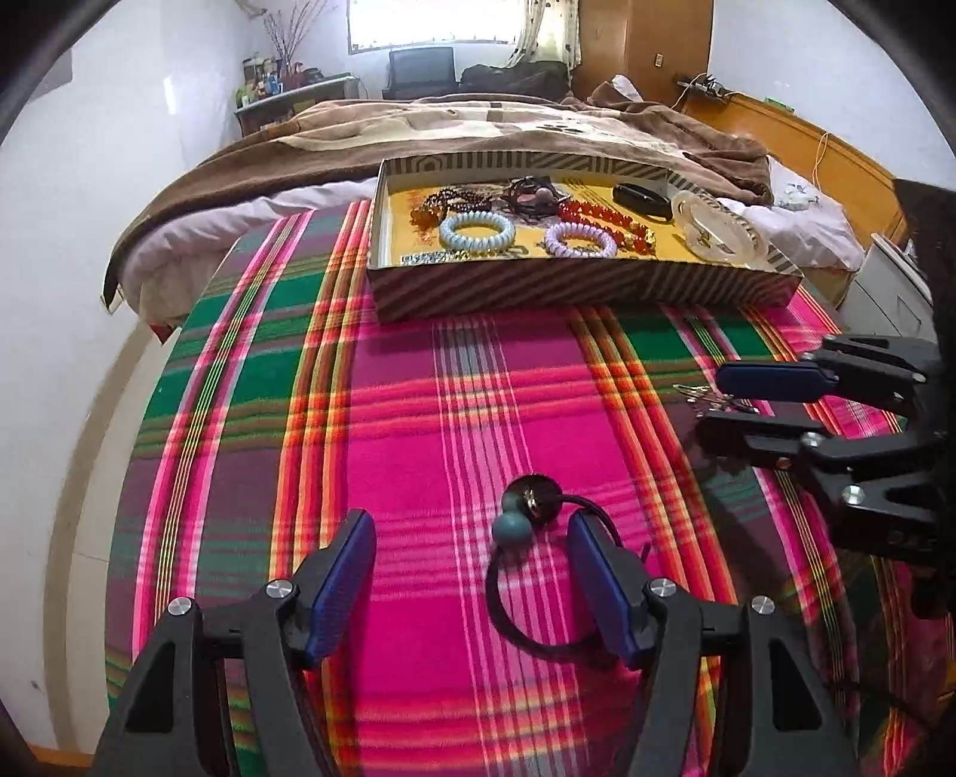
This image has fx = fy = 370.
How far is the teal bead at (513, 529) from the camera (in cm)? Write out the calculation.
Actual size ≈ 1.3 cm
Edge pixels: (492, 529), (532, 529)
Size in pixels = 532 − 492 = 40 px
Depth = focal length × actual size / size in pixels = 370 × 1.3 / 40 = 12.0 cm
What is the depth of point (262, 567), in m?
0.11
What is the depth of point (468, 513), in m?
0.13
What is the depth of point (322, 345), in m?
0.18
